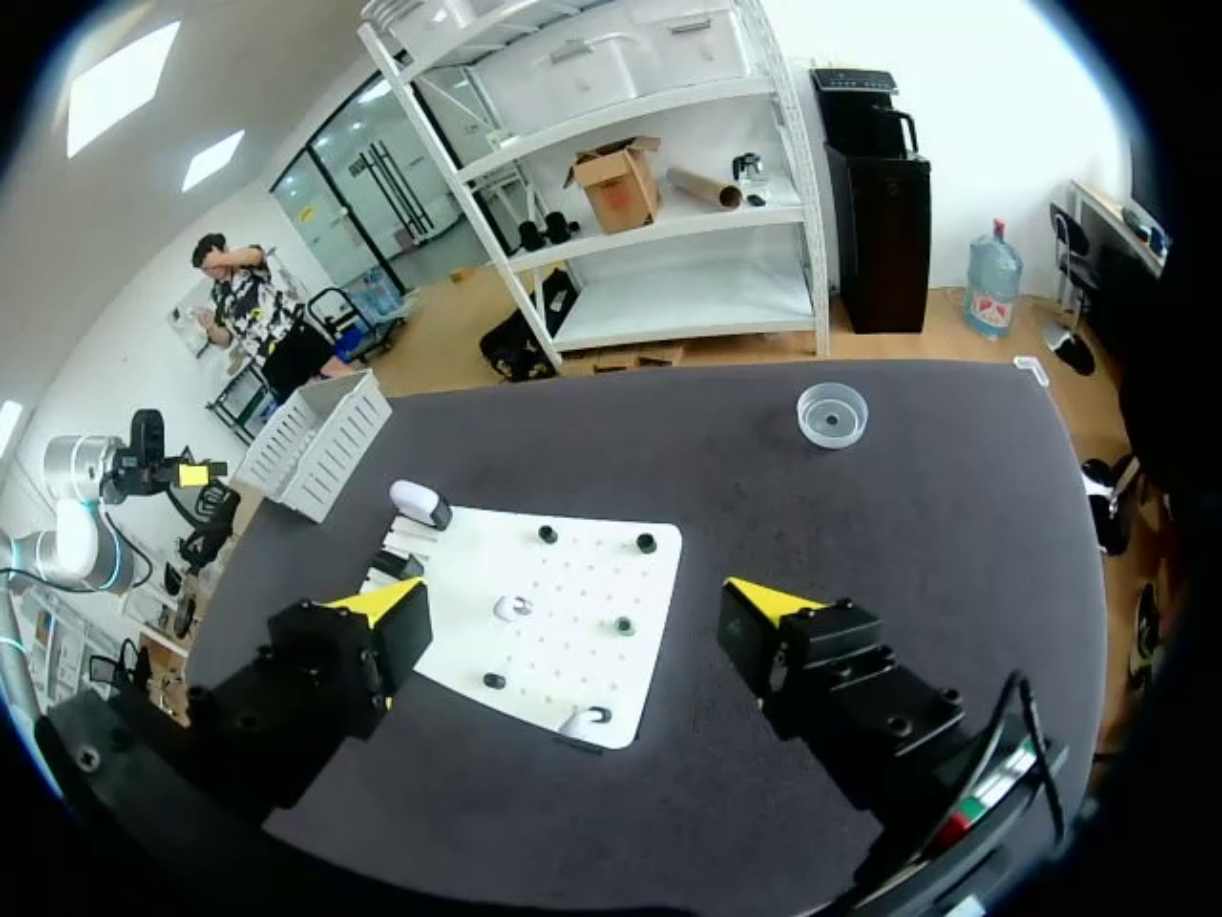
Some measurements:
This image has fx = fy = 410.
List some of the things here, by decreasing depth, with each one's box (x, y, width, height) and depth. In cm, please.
1. black backpack: [479, 269, 100, 113], 182.1 cm
2. cardboard box: [638, 340, 47, 27], 158.8 cm
3. white metal shelf: [554, 262, 259, 90], 156.0 cm
4. white metal shelf: [510, 176, 294, 97], 113.3 cm
5. cardboard box: [565, 136, 96, 97], 106.9 cm
6. brown cardboard tube: [666, 168, 77, 42], 105.6 cm
7. white plastic basket: [235, 371, 155, 151], 45.5 cm
8. white plastic part: [390, 480, 49, 45], 33.4 cm
9. clear round container: [796, 382, 73, 67], 29.2 cm
10. white pegboard: [384, 506, 298, 243], 26.6 cm
11. white plastic part: [493, 596, 40, 27], 24.8 cm
12. white plastic part: [558, 707, 55, 34], 21.0 cm

